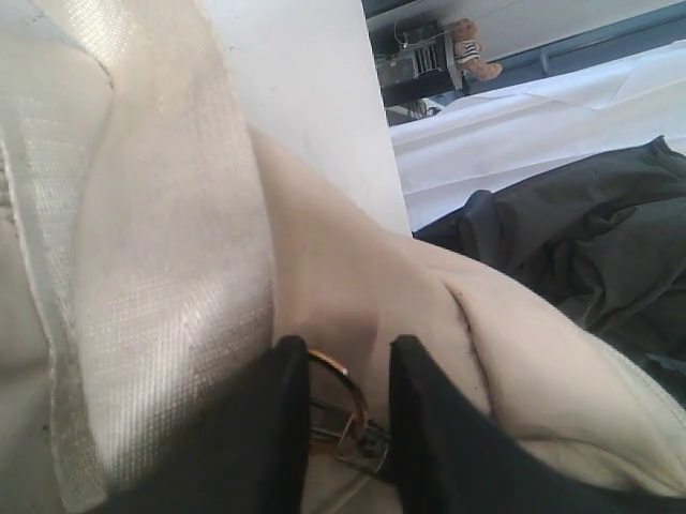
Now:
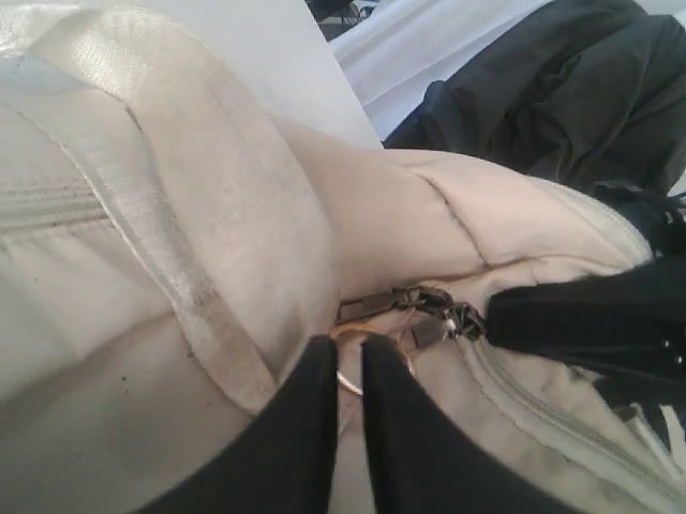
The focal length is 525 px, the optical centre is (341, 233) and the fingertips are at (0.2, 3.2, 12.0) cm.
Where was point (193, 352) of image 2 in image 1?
[48, 425]
